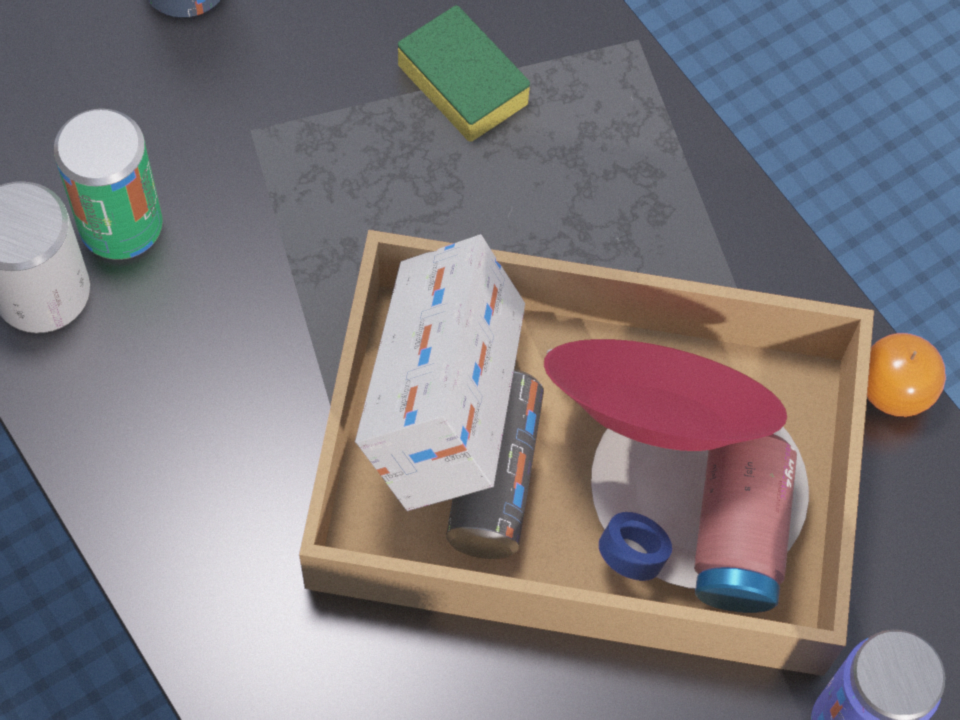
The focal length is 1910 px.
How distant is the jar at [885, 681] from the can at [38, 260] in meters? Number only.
0.66

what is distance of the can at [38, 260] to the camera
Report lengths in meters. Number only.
1.37

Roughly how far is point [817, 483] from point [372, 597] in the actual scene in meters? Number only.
0.34

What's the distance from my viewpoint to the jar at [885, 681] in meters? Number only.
1.23

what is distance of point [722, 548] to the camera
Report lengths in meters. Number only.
1.32

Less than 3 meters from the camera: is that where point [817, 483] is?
Yes

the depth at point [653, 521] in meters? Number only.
1.38

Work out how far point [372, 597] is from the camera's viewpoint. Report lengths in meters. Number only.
1.38

